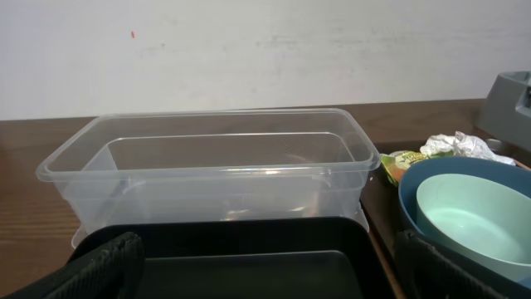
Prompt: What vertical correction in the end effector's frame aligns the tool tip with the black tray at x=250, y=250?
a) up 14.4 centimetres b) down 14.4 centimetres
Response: b) down 14.4 centimetres

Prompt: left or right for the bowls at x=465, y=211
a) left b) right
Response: b) right

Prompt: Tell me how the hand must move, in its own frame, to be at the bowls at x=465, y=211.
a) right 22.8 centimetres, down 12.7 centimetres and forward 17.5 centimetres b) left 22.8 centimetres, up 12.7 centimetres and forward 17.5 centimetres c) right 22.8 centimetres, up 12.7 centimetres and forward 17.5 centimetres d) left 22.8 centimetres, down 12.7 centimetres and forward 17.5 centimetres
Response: a) right 22.8 centimetres, down 12.7 centimetres and forward 17.5 centimetres

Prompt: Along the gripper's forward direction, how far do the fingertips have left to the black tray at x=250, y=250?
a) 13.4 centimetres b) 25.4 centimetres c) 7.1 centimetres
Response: a) 13.4 centimetres

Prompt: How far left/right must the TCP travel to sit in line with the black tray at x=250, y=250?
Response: Left 1.8 centimetres

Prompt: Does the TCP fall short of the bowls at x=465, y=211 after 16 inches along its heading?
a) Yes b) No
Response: b) No

